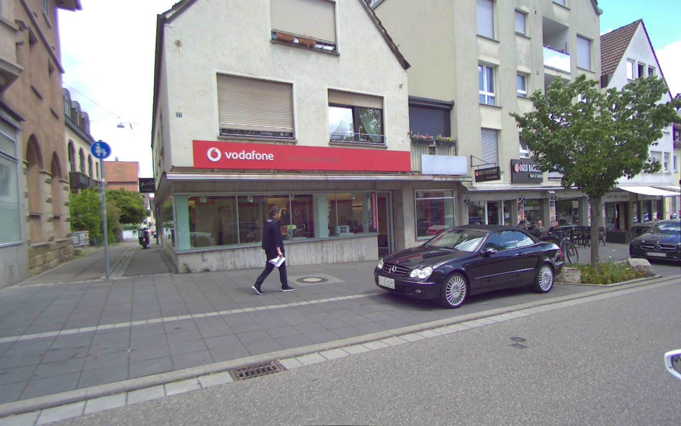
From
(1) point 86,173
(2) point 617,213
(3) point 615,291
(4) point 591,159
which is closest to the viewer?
(3) point 615,291

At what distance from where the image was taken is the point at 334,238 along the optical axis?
37.7ft

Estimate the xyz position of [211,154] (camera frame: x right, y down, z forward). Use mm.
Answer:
(-3270, -1449, 8704)

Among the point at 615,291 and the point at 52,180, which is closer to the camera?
the point at 615,291

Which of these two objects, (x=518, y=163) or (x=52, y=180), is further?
(x=518, y=163)

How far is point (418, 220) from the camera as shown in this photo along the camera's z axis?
15.5 metres

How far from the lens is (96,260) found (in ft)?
40.9

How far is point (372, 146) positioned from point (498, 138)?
6.97 m

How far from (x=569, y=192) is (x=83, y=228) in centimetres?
2917

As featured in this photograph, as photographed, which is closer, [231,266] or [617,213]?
[231,266]

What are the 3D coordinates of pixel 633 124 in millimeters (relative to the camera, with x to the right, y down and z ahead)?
(7268, -2182, 8750)

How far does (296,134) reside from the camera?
10.7 metres

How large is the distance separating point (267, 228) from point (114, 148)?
4.68 m

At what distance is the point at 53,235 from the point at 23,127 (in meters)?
4.69

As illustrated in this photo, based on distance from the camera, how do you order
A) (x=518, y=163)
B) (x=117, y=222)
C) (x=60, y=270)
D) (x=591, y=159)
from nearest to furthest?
(x=591, y=159)
(x=60, y=270)
(x=518, y=163)
(x=117, y=222)

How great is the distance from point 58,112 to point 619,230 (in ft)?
92.0

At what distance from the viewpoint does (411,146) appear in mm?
13111

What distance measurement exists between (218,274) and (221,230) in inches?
413

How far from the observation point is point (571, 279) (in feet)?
27.6

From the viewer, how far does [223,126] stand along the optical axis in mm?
9760

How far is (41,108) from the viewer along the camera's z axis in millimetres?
11785

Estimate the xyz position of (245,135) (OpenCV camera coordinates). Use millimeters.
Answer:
(-2739, -2170, 9799)

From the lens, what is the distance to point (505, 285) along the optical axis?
7.87m
